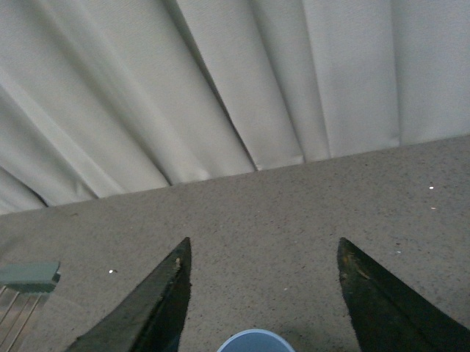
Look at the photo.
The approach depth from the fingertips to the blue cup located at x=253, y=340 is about 0.062 m.
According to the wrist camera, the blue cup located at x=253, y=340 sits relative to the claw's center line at 0.160 m down.
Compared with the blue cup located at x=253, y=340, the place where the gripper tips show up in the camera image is higher.
